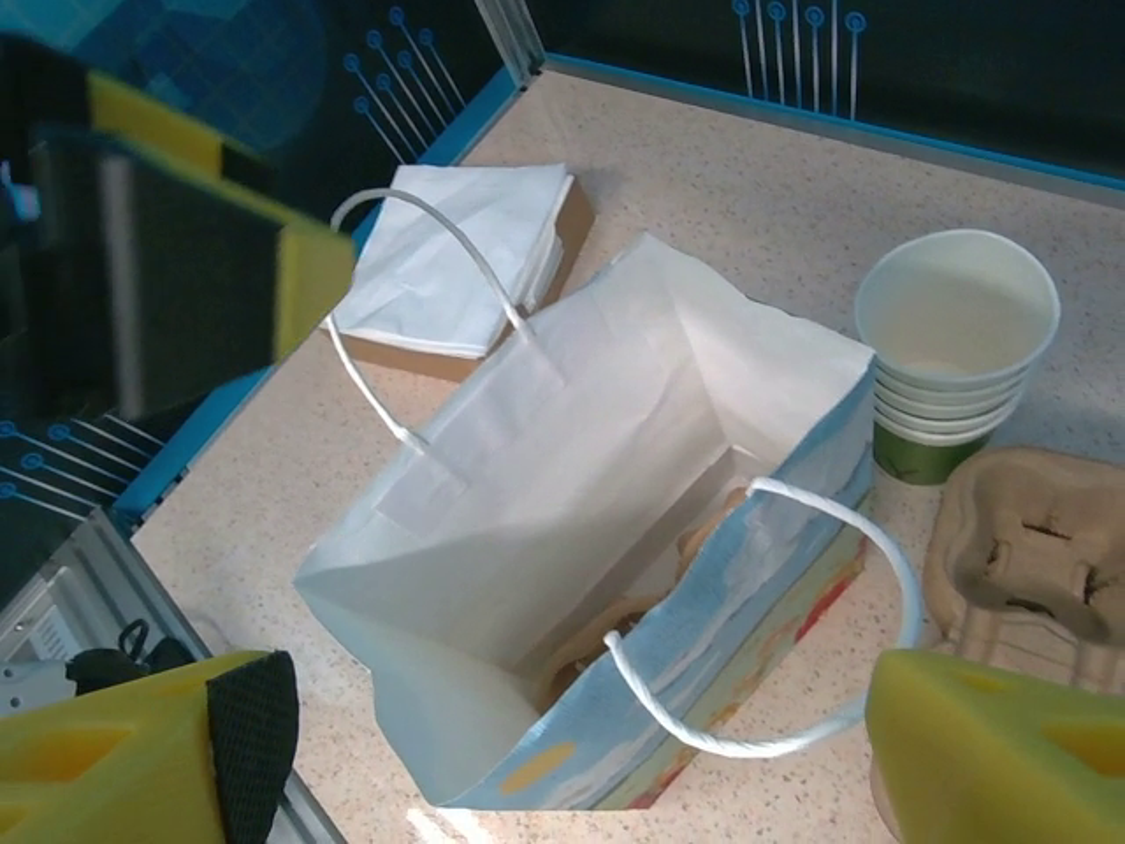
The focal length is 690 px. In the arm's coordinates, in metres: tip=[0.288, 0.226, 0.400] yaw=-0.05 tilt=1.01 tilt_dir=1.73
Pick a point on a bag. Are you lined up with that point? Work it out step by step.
Bag: pixel (533, 510)
Where the gripper would land, going straight down: (782, 789)
Error right in the image ≈ -0.097 m
Error up in the image ≈ 0.128 m
Image right, in the arm's axes = (cos(yaw), sin(yaw)) = (cos(-0.05), sin(-0.05)) = (0.999, -0.050)
Image up, in the arm's axes = (-sin(yaw), cos(yaw)) = (0.050, 0.999)
Move = error right × image right + error up × image up = -0.097 × (0.999, -0.050) + 0.128 × (0.050, 0.999) = (-0.091, 0.133) m
New position = tip + move = (0.288, 0.226) + (-0.091, 0.133) = (0.197, 0.359) m
Length of the move = √((-0.091)² + 0.133²) = 0.161 m
Lined up (within 0.02 m)? 0.161 ≥ 0.02, so no
